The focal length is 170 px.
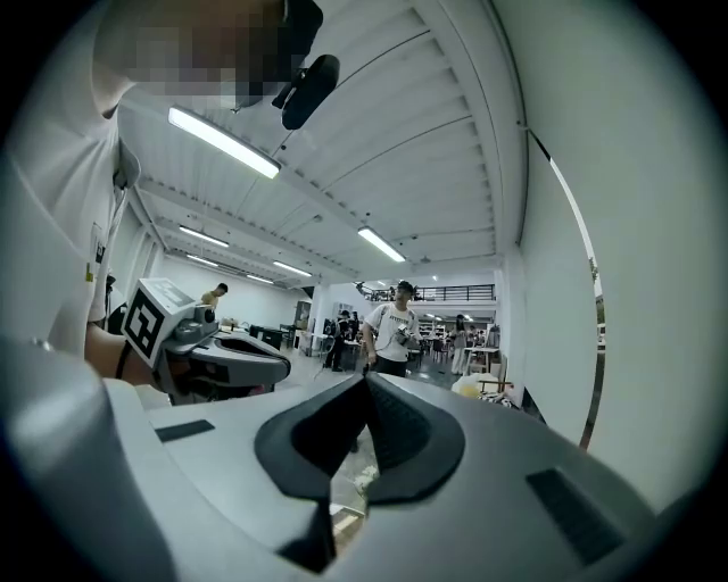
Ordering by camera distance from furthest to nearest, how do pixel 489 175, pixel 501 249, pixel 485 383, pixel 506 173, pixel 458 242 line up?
pixel 458 242, pixel 501 249, pixel 485 383, pixel 489 175, pixel 506 173

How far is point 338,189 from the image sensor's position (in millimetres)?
1990

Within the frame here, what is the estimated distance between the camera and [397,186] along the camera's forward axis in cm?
185.4

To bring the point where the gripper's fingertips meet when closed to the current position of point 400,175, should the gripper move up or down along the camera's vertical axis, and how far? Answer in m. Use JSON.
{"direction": "up", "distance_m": 1.297}

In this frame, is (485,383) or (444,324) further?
(444,324)

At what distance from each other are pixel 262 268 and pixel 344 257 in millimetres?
2785

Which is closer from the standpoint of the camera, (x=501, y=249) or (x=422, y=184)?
(x=422, y=184)

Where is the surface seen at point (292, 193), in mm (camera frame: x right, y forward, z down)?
(-1034, 2103, -1311)

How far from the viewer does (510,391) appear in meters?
1.478

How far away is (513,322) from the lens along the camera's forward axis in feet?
5.777

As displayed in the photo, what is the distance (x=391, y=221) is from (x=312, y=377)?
3.443m

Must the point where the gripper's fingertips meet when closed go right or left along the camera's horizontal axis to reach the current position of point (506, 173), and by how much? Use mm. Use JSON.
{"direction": "right", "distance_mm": 1233}

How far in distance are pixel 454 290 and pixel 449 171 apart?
4200 mm

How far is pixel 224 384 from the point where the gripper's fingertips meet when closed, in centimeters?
14.8

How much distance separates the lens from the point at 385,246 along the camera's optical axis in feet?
8.347

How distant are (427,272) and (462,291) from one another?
6.587 ft

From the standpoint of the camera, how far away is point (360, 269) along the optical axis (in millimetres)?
4937

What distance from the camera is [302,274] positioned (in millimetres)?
4864

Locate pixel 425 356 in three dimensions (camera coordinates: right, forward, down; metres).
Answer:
(1.894, 5.143, 2.213)

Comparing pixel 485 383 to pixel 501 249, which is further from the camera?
pixel 501 249

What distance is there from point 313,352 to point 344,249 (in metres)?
3.526

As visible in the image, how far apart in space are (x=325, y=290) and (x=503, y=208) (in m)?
4.484

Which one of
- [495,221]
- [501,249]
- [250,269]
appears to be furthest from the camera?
[250,269]

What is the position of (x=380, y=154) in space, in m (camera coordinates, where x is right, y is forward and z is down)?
(0.132, 1.439, -1.325)

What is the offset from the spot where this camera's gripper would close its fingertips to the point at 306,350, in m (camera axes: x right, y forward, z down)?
(-1.953, 5.082, 1.986)

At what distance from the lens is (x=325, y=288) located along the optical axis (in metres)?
4.939

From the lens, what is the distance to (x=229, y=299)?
4.691 metres
